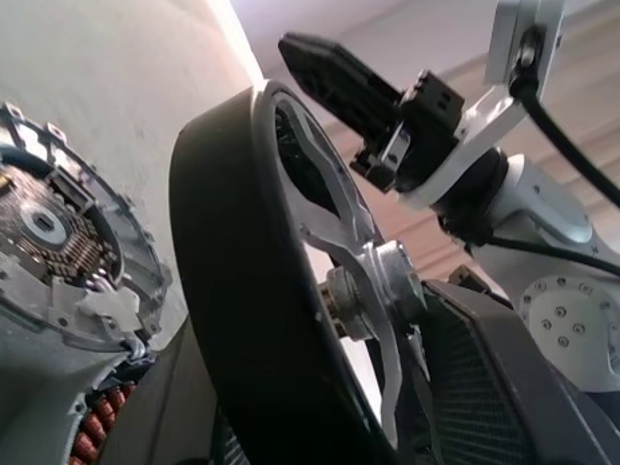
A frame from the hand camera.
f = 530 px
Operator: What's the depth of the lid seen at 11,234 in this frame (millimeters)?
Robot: 133 millimeters.
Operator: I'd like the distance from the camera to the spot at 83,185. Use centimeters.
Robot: 17.4 centimeters.
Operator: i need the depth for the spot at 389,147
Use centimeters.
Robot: 25.1 centimeters.
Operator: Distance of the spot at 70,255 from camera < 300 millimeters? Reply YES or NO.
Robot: YES.
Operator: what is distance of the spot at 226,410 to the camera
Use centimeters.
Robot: 6.3 centimeters.
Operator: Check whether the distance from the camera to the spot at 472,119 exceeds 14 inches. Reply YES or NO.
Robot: NO.
